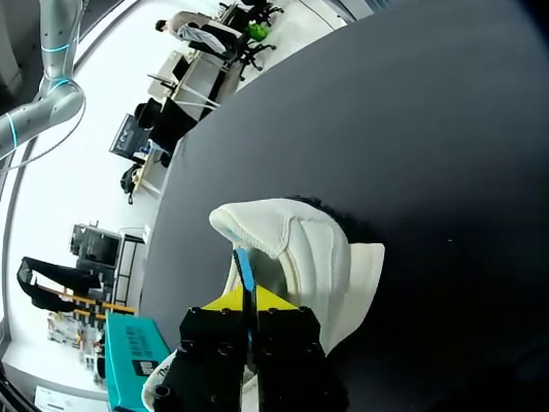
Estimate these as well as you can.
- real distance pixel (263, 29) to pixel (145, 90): 6.7 feet
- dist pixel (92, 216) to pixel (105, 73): 7.0 feet
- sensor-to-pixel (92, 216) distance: 6.8 feet
